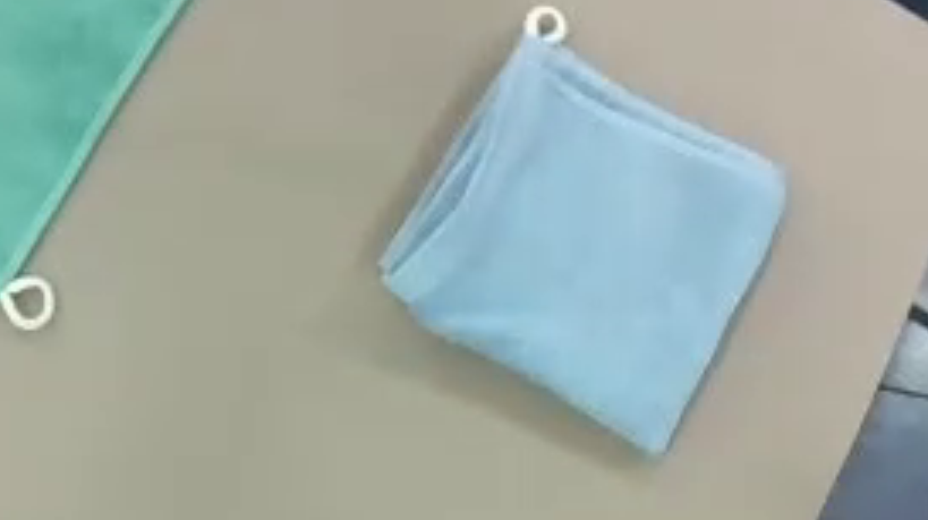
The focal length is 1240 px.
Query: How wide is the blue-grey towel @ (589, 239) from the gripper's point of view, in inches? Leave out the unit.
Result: 6.7
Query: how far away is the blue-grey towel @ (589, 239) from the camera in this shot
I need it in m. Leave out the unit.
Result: 0.616
